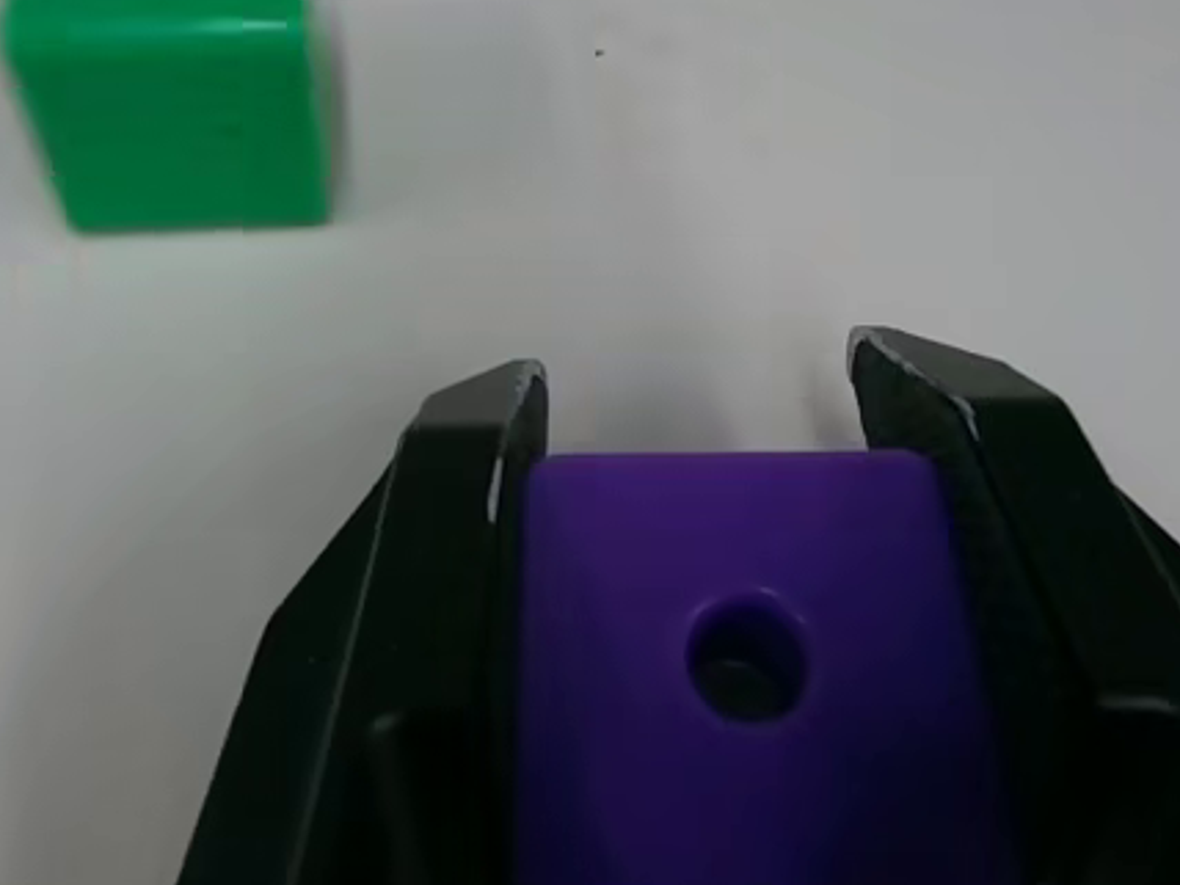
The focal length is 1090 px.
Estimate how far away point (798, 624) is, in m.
0.072
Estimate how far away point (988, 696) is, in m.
0.068
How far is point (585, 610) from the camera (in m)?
0.073
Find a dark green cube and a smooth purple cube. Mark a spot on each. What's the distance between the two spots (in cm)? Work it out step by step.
Dark green cube: at (166, 51), depth ≈ 10.9 cm
Smooth purple cube: at (756, 685), depth ≈ 7.6 cm
Difference in the image plane ≈ 7.6 cm
Depth difference = 10.9 - 7.6 = 3.3 cm
Straight-line distance = √(difference in the image plane² + depth difference²) = √(7.6² + 3.3²) = 8.3 cm
